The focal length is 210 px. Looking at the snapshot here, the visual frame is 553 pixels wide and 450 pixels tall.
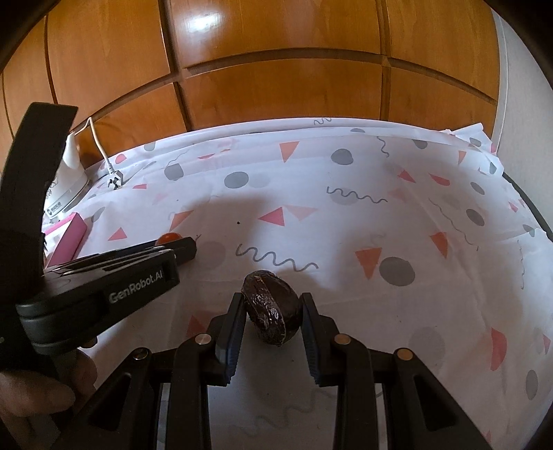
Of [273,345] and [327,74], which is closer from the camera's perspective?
[273,345]

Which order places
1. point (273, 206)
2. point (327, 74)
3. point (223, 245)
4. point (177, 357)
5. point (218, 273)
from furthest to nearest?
point (327, 74)
point (273, 206)
point (223, 245)
point (218, 273)
point (177, 357)

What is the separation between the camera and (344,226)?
183mm

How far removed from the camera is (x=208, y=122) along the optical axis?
352mm

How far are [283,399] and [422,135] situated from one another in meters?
0.474

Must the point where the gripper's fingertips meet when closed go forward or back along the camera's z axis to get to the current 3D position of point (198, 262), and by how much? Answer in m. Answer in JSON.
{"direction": "forward", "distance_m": 0.042}

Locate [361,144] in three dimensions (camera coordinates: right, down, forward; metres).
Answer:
(0.120, -0.131, 0.248)

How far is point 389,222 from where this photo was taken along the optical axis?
179mm

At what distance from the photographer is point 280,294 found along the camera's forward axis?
0.102m

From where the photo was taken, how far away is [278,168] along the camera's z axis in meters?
0.257

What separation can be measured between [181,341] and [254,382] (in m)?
0.056

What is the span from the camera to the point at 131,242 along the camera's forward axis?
7.70 inches

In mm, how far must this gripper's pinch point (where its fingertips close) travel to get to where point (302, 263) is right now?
43

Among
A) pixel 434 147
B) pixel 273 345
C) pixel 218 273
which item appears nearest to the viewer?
pixel 273 345

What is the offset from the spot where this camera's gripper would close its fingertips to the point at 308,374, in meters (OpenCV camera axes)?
(0.019, 0.039, -0.026)

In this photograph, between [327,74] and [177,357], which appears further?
[327,74]

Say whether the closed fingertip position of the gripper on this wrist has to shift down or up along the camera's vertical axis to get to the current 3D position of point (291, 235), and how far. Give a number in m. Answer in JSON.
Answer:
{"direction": "up", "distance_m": 0.042}

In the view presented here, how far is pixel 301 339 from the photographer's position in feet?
0.389

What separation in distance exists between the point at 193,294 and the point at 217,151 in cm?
25.6

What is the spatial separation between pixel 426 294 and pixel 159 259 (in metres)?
0.174

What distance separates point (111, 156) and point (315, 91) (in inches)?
18.18

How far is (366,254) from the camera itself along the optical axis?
6.21 inches

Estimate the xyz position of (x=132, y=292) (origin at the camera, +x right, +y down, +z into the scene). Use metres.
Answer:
(-0.057, 0.021, 0.072)

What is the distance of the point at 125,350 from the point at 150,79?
1.435ft

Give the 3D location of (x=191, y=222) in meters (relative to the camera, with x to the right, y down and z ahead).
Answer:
(-0.083, -0.019, 0.208)

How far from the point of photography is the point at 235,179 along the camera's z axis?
252mm

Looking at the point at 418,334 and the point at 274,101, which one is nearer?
the point at 418,334
